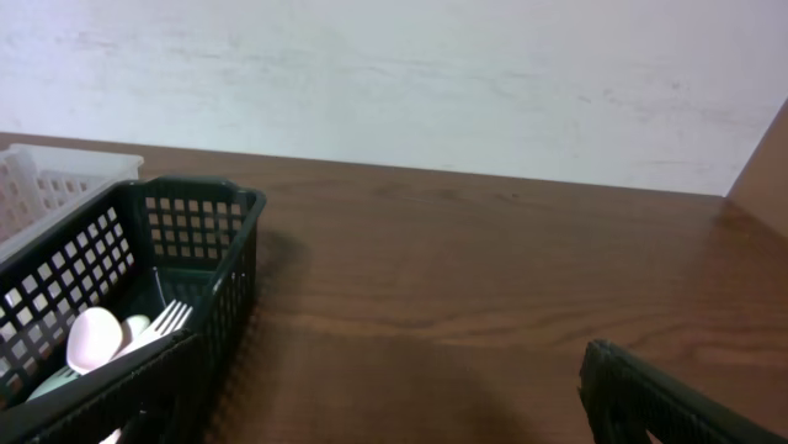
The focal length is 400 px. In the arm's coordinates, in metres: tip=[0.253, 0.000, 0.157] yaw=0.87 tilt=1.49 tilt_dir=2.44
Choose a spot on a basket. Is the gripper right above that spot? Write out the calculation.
Basket: at (53, 178)
Going straight down, the gripper lands: below the picture
Offset right in the picture ≈ -0.304 m
Offset up in the picture ≈ 0.264 m
Picture right, in the arm's axes = (cos(yaw), sin(yaw)) = (cos(0.87), sin(0.87)) = (0.645, 0.764)
Picture up, in the arm's axes = (-sin(yaw), cos(yaw)) = (-0.764, 0.645)
Move = offset right × picture right + offset up × picture up = -0.304 × (0.645, 0.764) + 0.264 × (-0.764, 0.645) = (-0.398, -0.062) m
Goal = tip + move = (0.253, 0.000) + (-0.398, -0.062) = (-0.145, -0.062) m
Distance to move = √((-0.398)² + (-0.062)²) = 0.403 m
Lined up (within 0.02 m)? 0.403 ≥ 0.02, so no
